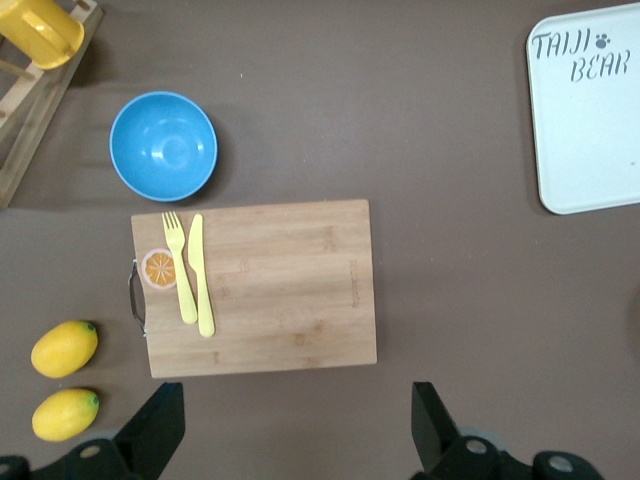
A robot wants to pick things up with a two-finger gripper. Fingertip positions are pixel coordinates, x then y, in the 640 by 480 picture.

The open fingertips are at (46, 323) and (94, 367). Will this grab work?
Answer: Yes

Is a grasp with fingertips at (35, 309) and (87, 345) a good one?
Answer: No

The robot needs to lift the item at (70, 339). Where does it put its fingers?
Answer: [[54, 319], [89, 371]]

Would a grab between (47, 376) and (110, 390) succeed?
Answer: No

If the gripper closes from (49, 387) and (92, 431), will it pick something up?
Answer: Yes

